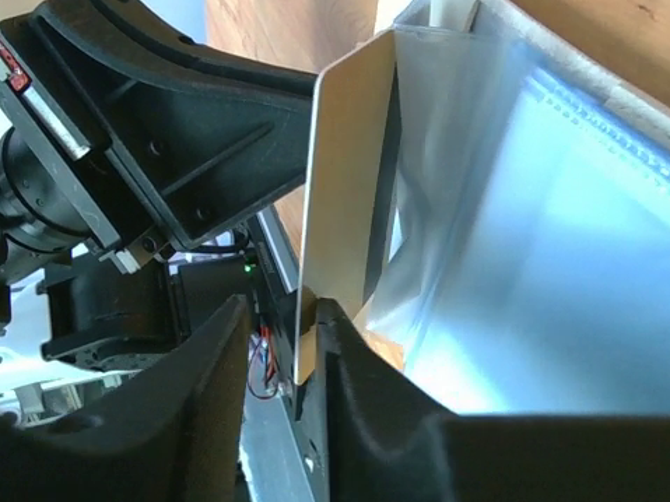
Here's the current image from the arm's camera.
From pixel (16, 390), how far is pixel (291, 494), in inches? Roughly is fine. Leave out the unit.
9
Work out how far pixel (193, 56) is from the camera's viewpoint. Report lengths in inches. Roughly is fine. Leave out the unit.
8
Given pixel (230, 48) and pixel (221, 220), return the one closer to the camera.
pixel (221, 220)
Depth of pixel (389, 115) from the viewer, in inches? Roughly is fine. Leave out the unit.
6
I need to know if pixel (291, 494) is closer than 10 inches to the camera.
No.
